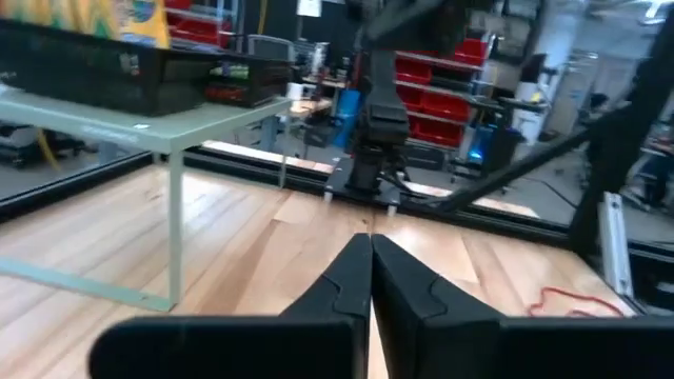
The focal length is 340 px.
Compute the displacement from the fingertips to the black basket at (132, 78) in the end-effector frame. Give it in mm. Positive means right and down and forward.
(-167, -49, 172)

